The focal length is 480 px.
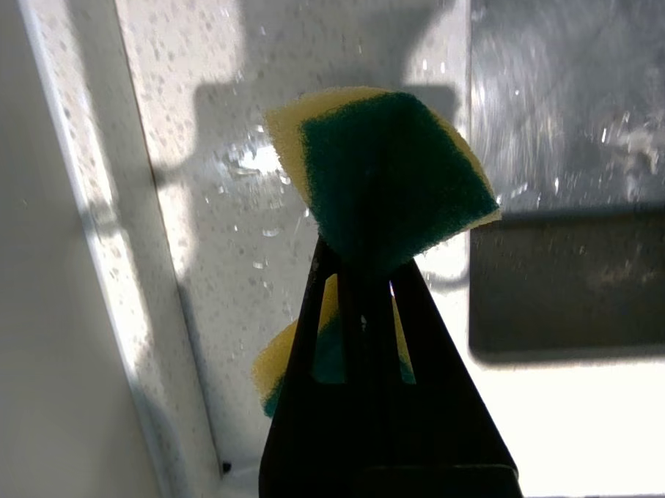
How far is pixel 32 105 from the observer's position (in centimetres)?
17.6

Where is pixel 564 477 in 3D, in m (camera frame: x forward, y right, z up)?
(0.292, 0.140, -0.139)

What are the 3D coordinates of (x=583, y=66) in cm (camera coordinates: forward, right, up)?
(42.6, 21.7, 15.9)

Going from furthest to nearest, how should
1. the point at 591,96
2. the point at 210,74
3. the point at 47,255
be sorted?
the point at 591,96 > the point at 210,74 > the point at 47,255

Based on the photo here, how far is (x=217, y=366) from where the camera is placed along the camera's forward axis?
0.919 ft

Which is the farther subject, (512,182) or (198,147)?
(512,182)

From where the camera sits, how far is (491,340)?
10.97 inches

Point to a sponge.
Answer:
(386,169)

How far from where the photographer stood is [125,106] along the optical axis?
21.8 centimetres

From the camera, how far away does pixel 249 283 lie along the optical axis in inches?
10.36

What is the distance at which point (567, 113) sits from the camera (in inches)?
17.23

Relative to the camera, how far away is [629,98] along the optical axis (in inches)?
17.10

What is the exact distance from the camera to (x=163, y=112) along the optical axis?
0.232 meters

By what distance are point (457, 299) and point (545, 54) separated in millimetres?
282

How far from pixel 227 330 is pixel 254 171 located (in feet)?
0.309

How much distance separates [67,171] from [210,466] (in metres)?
0.196

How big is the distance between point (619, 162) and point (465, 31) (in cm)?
30.3

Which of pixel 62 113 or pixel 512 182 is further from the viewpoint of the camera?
pixel 512 182
